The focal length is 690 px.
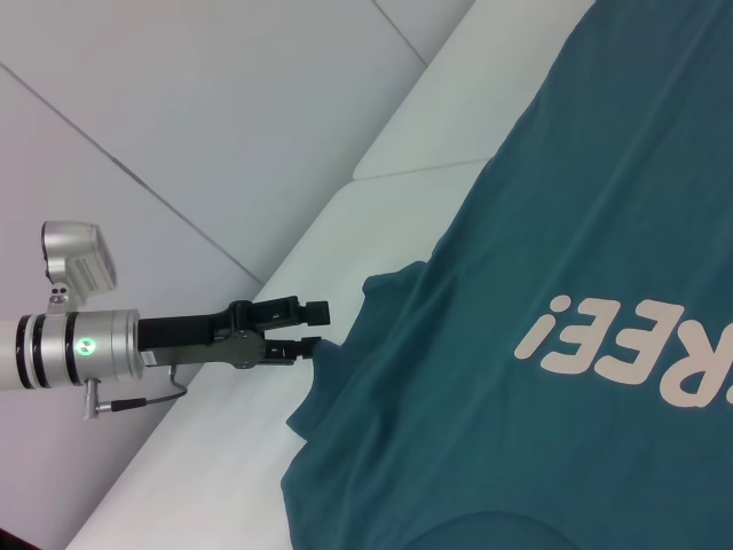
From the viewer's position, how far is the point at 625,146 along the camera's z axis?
19.75 inches

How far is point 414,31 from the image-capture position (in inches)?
37.81

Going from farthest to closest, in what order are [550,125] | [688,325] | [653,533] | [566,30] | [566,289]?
[566,30], [550,125], [566,289], [688,325], [653,533]

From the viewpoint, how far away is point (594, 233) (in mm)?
464

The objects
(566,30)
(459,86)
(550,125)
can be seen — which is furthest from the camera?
(459,86)

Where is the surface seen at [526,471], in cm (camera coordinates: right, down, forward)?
(8.2, 10.4, 37.4)

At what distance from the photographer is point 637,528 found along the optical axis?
31.1cm

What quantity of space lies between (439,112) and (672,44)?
0.316 meters

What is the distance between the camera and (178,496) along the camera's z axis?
2.170 ft

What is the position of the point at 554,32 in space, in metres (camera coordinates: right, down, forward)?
(0.188, -0.255, 0.726)

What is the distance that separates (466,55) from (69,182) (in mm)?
497

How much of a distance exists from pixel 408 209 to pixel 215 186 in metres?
0.286

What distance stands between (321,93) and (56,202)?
1.150 feet

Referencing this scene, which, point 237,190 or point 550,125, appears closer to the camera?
point 550,125

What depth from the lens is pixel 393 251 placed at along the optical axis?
2.185 feet

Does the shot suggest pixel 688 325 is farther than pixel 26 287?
No

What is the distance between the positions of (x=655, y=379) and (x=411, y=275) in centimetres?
26.9

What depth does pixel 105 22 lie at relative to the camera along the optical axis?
784 mm

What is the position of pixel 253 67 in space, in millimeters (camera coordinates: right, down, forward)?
(-148, -262, 865)

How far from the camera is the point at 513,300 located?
478mm

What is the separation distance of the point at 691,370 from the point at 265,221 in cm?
64.5

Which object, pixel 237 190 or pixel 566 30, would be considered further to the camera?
pixel 237 190

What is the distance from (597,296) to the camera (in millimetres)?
425
